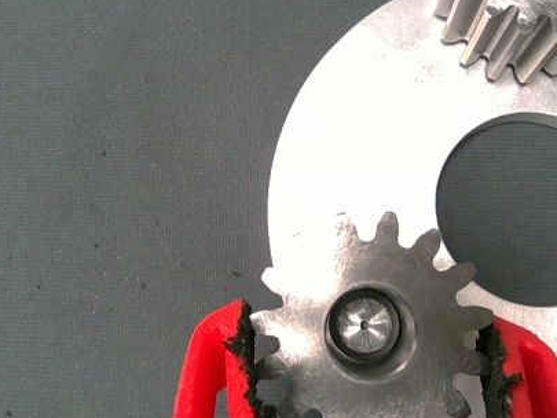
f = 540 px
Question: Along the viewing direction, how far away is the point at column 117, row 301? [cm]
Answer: 14.9 centimetres

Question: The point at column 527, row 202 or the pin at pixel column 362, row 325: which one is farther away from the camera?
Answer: the point at column 527, row 202

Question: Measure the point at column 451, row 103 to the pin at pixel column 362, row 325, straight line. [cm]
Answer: 7.9 centimetres

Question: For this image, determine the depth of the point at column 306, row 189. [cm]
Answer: 14.2 centimetres

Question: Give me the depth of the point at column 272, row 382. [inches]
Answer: 4.0 inches

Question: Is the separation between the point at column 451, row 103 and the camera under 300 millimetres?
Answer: yes

